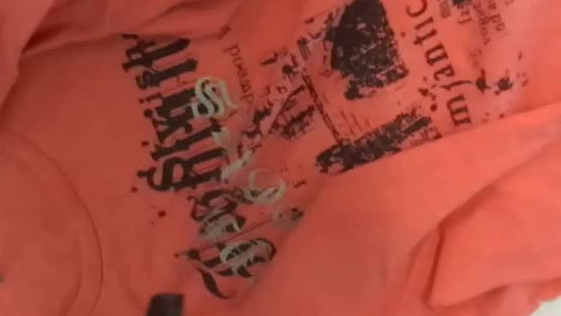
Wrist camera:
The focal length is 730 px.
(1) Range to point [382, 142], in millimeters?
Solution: That's 411 millimeters.
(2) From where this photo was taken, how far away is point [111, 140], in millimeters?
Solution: 421 millimeters, roughly.
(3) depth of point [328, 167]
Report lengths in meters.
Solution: I'd say 0.422 meters.
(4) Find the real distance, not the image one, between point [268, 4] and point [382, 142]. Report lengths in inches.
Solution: Roughly 3.8 inches.
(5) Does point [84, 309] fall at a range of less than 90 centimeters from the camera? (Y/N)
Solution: Y
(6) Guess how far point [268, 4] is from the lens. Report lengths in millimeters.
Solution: It's roughly 386 millimeters from the lens.
